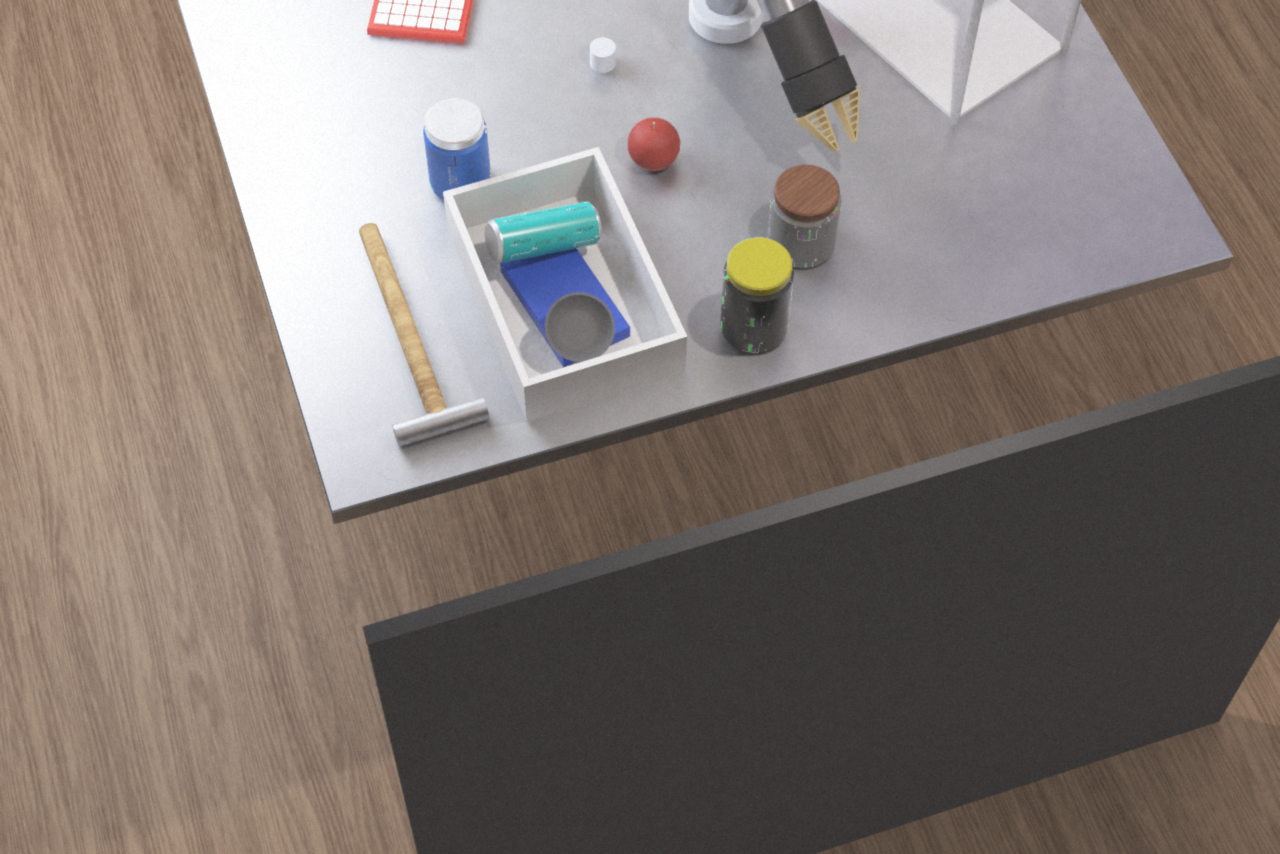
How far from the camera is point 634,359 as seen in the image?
2.43 meters

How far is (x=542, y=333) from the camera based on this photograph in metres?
2.52

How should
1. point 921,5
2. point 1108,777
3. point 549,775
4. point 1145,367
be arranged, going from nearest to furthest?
point 549,775
point 921,5
point 1108,777
point 1145,367

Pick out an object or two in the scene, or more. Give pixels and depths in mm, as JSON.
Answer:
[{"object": "bowl", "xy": [579, 327], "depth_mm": 2485}, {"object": "jar", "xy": [805, 214], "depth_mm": 2489}]

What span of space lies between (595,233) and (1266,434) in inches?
32.10

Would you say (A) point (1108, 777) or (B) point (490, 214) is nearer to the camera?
(B) point (490, 214)

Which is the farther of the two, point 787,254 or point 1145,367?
point 1145,367

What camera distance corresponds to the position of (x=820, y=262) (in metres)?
2.57

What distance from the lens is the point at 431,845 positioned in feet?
8.04

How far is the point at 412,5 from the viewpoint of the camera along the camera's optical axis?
2.79m

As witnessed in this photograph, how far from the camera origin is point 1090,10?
12.414 ft

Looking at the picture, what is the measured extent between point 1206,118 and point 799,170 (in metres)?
1.40

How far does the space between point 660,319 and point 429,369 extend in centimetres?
28.0

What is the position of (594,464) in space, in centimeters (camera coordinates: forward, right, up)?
(327.7, -7.1, -5.9)

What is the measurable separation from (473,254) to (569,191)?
7.41 inches

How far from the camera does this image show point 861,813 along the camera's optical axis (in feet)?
9.40

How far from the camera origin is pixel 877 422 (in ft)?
10.89

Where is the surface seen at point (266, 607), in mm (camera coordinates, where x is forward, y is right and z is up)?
(3143, -559, -270)
